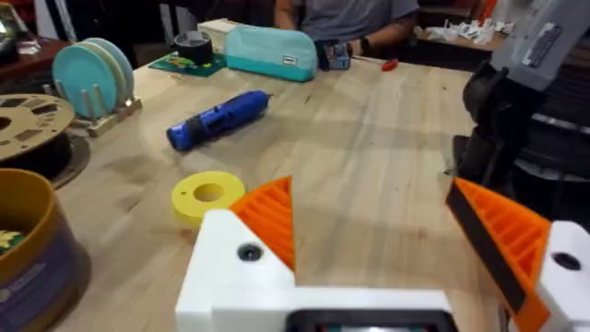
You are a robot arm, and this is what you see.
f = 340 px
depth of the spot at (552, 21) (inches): 12.9
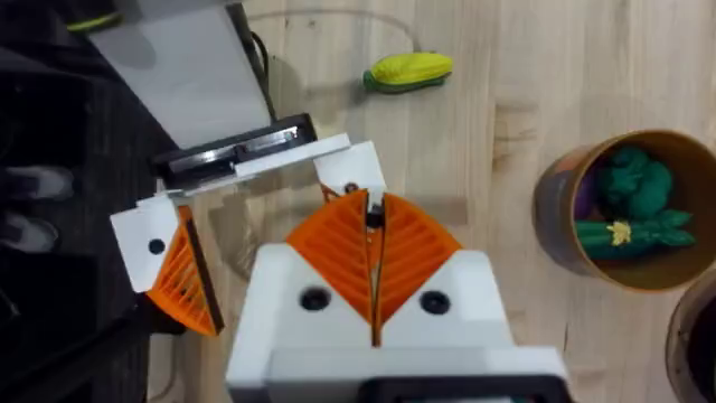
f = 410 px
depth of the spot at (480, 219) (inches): 17.5
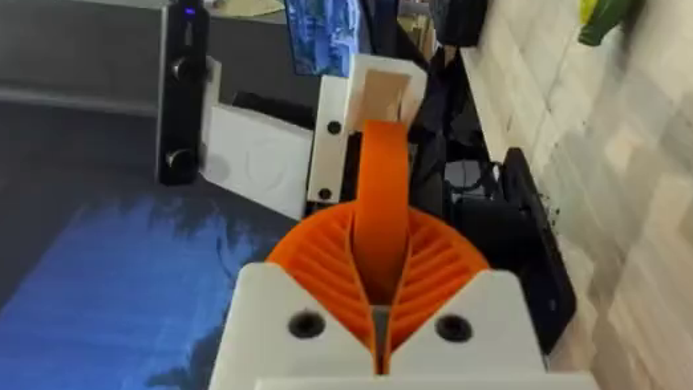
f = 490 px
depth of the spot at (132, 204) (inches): 102.4
